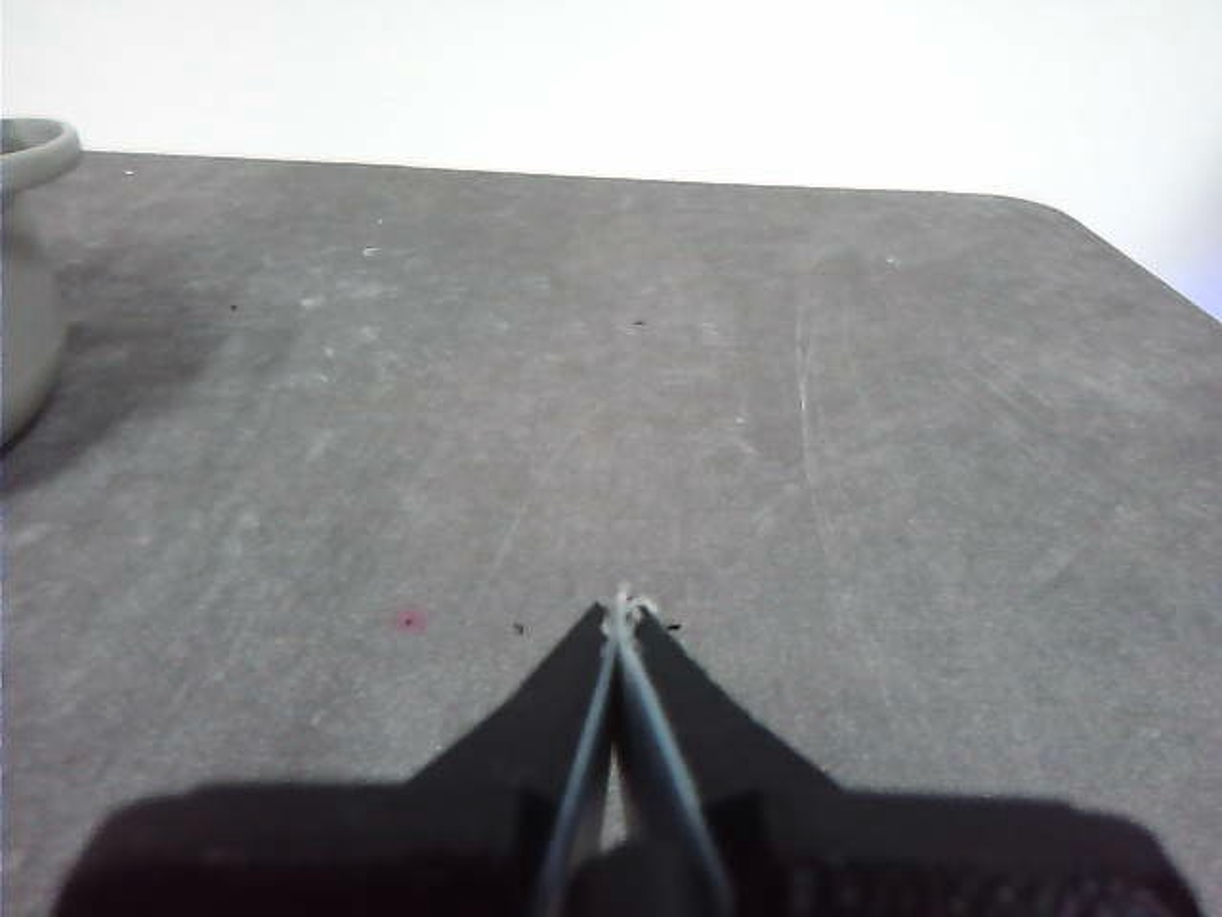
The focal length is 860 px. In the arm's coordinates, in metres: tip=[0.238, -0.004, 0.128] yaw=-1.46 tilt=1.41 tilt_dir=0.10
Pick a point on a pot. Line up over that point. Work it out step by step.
Pot: at (25, 266)
Spot straight below the gripper: below the picture
Error right in the picture ≈ -0.229 m
Error up in the picture ≈ 0.235 m
Picture right, in the arm's axes = (cos(yaw), sin(yaw)) = (cos(-1.46), sin(-1.46)) = (0.111, -0.994)
Picture up, in the arm's axes = (-sin(yaw), cos(yaw)) = (0.994, 0.111)
Move = error right * picture right + error up * picture up = -0.229 * (0.111, -0.994) + 0.235 * (0.994, 0.111) = (0.208, 0.254) m
Target = tip + move = (0.238, -0.004) + (0.208, 0.254) = (0.446, 0.250) m
Length of the move = sqrt(0.208^2 + 0.254^2) = 0.328 m
Lined up to begin with (within 0.02 m)? 0.328 >= 0.02, so no
